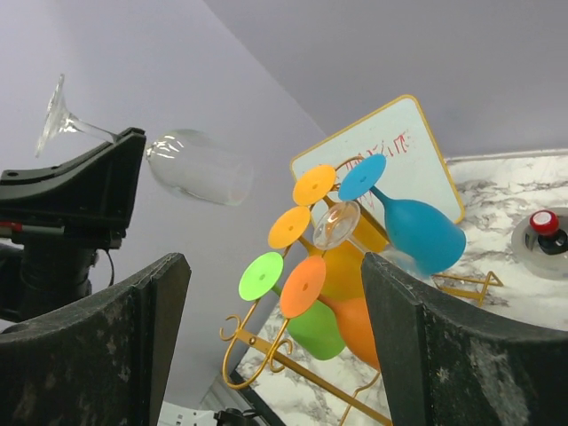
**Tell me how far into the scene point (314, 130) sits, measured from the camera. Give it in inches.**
Roughly 42in.

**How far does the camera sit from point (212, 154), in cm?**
Roughly 34cm.

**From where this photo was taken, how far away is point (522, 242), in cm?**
Roughly 56cm.

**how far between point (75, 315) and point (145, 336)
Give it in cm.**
Roughly 3cm.

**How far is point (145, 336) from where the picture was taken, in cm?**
Roughly 10cm.

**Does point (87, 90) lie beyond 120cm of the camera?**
No.

